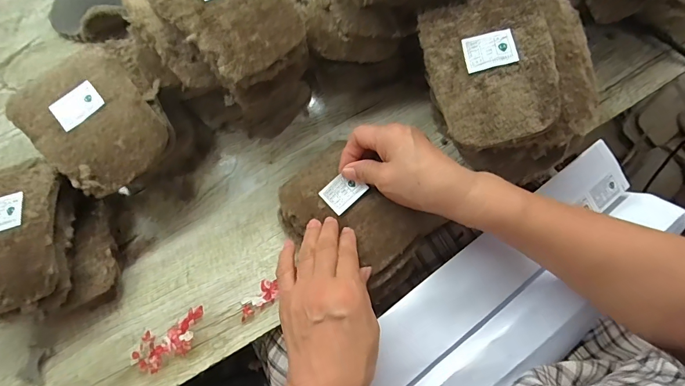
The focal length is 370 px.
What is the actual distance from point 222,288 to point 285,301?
0.310 ft

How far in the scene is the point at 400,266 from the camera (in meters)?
0.347

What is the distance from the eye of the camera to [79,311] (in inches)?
13.48

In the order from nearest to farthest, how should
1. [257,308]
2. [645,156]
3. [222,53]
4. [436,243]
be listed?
[222,53], [257,308], [436,243], [645,156]

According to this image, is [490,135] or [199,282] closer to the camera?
[490,135]

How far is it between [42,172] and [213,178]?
14.5 centimetres

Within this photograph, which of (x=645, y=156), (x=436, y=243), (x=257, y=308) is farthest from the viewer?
(x=645, y=156)

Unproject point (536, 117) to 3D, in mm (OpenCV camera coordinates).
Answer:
(156, -61, 300)

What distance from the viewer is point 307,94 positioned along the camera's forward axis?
415 millimetres

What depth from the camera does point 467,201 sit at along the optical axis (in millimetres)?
292

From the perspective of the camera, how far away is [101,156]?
12.51 inches

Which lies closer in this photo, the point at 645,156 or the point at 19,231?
the point at 19,231

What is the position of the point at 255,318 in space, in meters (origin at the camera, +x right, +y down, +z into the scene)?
(-0.082, 0.118, 0.351)

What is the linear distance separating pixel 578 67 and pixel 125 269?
0.450 m

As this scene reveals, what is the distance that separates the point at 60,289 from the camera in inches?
12.31

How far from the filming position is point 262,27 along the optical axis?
0.299m

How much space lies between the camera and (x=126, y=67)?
1.121 feet

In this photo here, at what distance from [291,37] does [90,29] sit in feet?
0.924

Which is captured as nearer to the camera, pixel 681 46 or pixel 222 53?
pixel 222 53

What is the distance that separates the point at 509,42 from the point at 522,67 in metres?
0.024

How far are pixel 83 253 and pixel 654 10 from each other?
631mm

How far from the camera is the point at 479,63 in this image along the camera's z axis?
0.309 meters

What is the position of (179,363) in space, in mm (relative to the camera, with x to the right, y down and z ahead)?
(-149, 155, 340)
